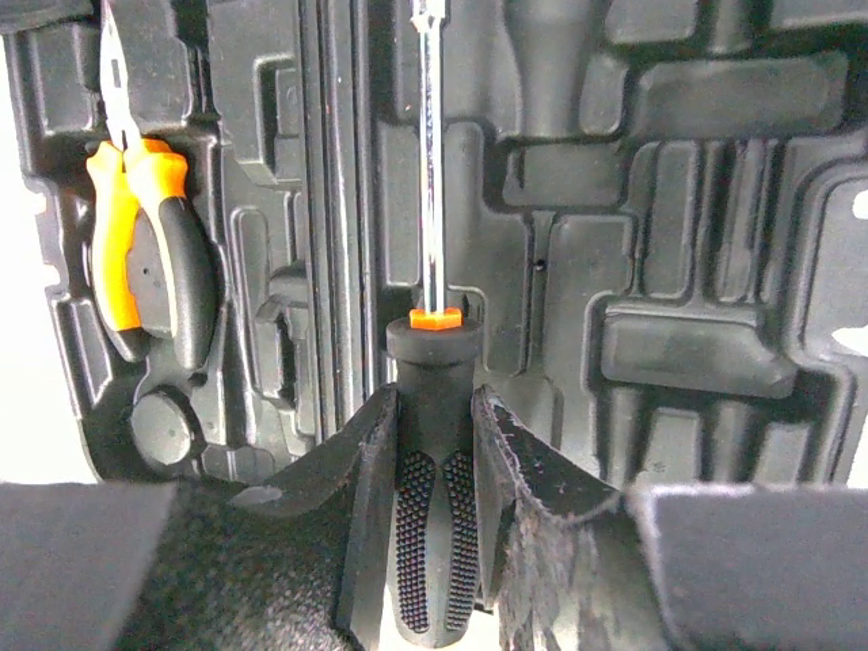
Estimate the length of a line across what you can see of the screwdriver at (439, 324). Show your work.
True size ≈ 2.1 cm
Opposite edges: (391, 324), (476, 324)
Size in pixels = 476 − 391 = 85 px
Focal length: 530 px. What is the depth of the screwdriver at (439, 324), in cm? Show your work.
Depth = focal length × true size / size in pixels = 530 × 2.1 / 85 = 13.1 cm
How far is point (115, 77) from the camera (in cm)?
20.0
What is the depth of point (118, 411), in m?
0.248
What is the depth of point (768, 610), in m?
0.029
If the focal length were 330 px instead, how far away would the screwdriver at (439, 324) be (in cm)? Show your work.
Depth = focal length × true size / size in pixels = 330 × 2.1 / 85 = 8.2 cm
